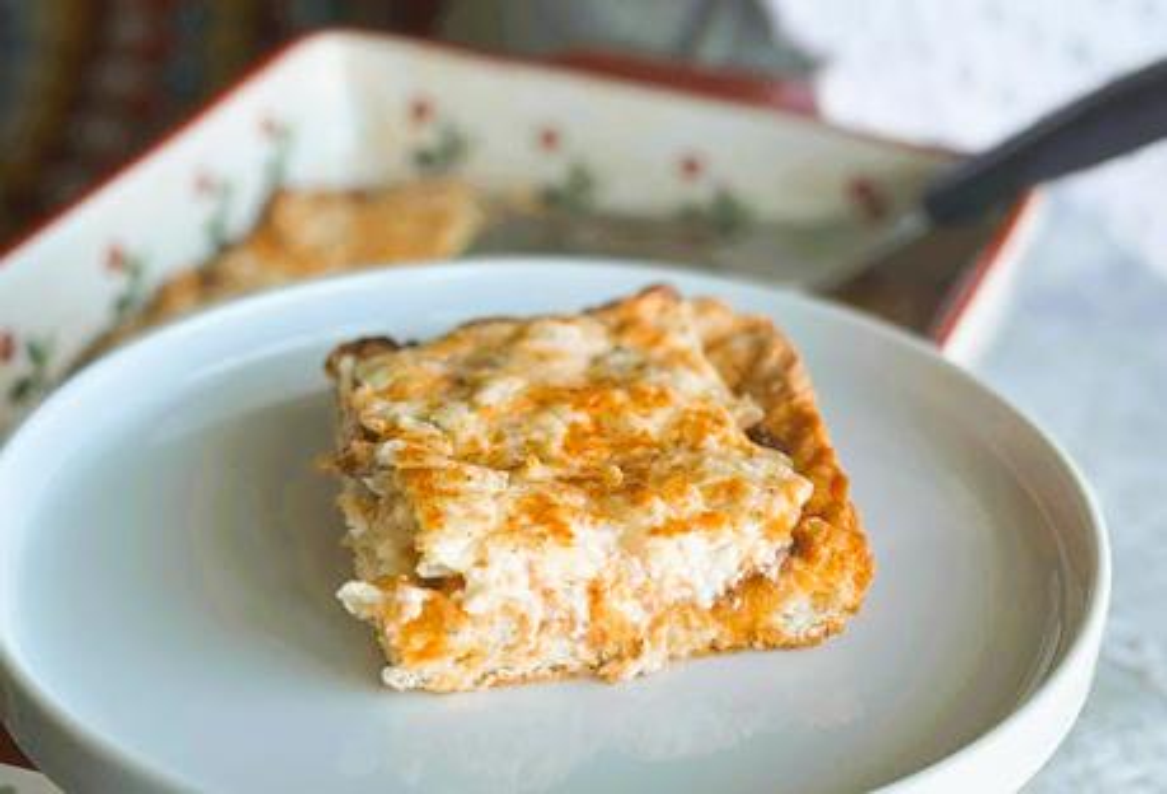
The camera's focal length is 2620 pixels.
Operator: Please report the distance between the lens and the baked casserole piece at x=588, y=497.
A: 87 cm
B: 46 cm
Robot: B: 46 cm
